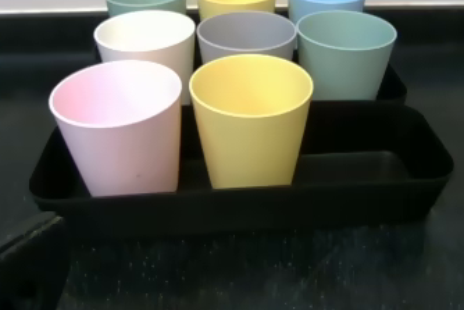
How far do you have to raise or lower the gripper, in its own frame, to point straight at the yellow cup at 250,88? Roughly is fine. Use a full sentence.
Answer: The gripper's vertical error to the yellow cup at 250,88, expressed in its own frame, is 5cm down.
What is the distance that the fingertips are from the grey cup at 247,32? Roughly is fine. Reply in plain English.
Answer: Straight-line range from the fingertips to the grey cup at 247,32: 31cm.
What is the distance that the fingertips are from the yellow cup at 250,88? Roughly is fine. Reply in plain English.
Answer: Straight-line range from the fingertips to the yellow cup at 250,88: 22cm.
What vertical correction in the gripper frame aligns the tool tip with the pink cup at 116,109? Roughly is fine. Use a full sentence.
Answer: The up/down move of the end effector in its own frame that lines it up with the pink cup at 116,109 is 6cm down.
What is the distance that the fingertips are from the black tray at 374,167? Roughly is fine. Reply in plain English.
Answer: Straight-line range from the fingertips to the black tray at 374,167: 27cm.
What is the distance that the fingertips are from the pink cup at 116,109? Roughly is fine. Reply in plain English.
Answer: Straight-line range from the fingertips to the pink cup at 116,109: 23cm.
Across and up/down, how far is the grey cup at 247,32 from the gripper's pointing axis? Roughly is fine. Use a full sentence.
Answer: Aligning the claw with the grey cup at 247,32 in gripper coordinates takes 3cm left and 4cm down.
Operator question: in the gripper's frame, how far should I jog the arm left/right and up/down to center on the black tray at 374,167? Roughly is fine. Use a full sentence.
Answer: Aligning the claw with the black tray at 374,167 in the gripper's frame takes 8cm right and 12cm down.
